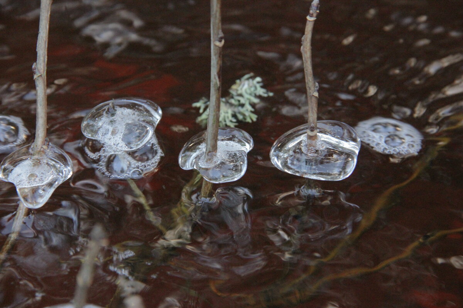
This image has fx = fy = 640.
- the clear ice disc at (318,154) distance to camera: 32.9 cm.
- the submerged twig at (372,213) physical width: 0.6 cm.
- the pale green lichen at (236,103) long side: 5.1 cm.
